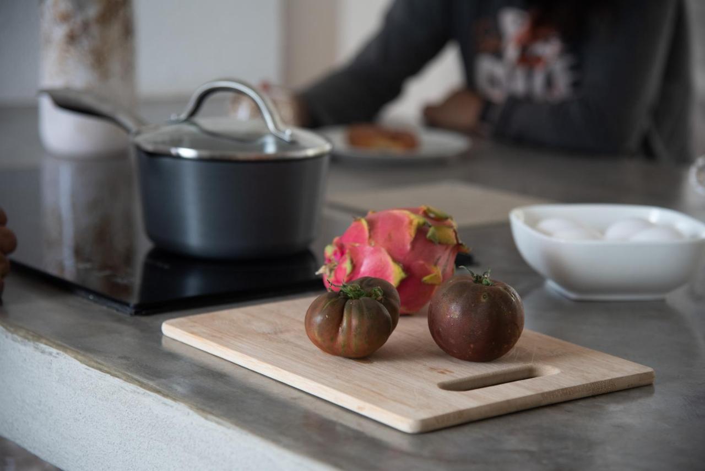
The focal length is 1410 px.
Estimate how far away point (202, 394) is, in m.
0.961
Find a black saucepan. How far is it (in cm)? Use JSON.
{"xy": [222, 177], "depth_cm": 122.2}
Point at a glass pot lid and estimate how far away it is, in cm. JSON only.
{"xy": [229, 132], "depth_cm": 127.6}
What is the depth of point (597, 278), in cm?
118.2
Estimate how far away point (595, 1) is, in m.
2.303
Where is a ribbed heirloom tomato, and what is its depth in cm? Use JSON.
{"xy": [476, 317], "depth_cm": 98.5}
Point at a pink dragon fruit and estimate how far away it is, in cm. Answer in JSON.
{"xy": [396, 253], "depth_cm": 108.2}
